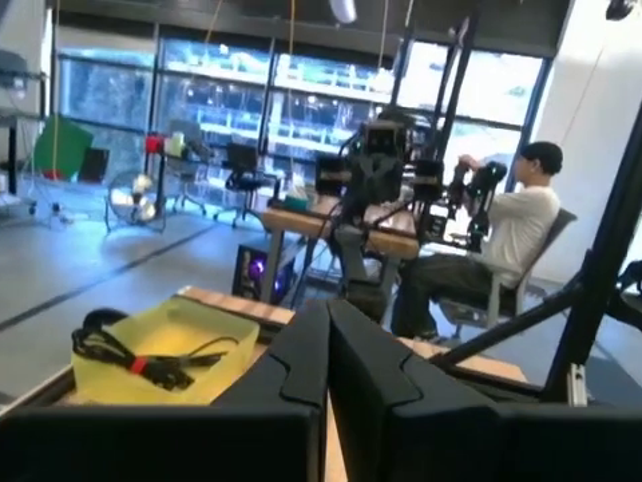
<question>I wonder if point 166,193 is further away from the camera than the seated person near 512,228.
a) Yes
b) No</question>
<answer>a</answer>
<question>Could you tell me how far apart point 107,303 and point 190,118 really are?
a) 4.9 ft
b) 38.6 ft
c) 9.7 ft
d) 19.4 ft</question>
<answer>c</answer>
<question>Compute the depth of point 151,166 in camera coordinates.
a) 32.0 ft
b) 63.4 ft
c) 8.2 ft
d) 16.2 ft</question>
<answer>d</answer>
